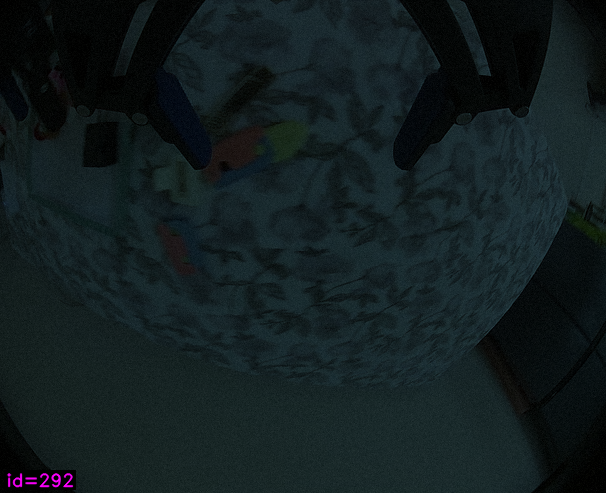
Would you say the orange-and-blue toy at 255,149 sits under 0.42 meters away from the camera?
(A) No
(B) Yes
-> (B)
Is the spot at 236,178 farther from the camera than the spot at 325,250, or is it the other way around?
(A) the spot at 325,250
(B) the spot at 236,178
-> (A)
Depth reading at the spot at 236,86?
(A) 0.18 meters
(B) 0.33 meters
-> (A)
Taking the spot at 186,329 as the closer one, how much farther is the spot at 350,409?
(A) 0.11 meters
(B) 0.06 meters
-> (A)
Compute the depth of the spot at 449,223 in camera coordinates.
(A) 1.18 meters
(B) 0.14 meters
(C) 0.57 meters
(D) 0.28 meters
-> (D)
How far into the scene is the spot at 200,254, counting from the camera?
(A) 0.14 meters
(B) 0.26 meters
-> (B)
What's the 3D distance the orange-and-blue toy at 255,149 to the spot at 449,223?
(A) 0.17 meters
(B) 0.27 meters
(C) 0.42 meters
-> (B)
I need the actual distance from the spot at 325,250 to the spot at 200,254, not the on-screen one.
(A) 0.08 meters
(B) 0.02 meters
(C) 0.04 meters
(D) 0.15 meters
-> (D)
